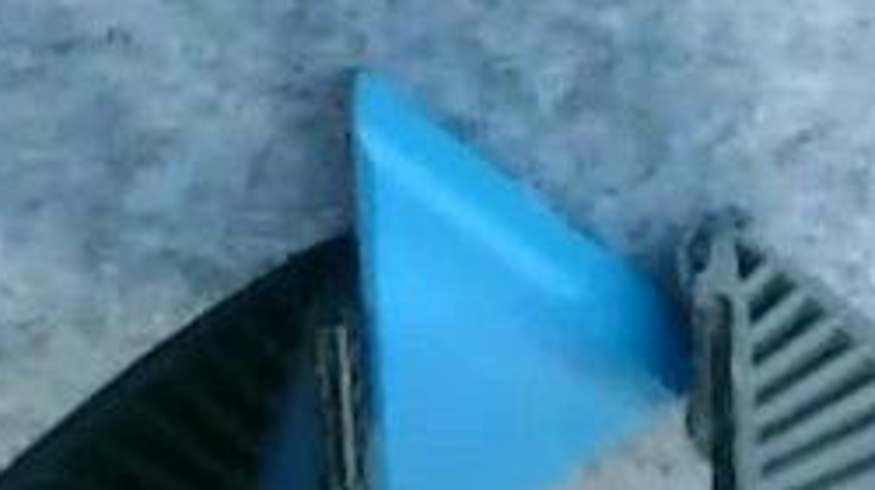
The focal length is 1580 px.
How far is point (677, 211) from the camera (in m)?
0.108
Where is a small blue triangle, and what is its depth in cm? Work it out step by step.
Position in the image: (526, 348)
Edges: (369, 332), (673, 320)
Apparent size = √((673 - 369)² + (332 - 320)²) = 304 px
True size ≈ 2.2 cm
Distance from the camera = focal length · true size / apparent size = 1580 · 2.2 / 304 = 11.4 cm
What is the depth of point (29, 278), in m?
0.110
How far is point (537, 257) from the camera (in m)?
0.105
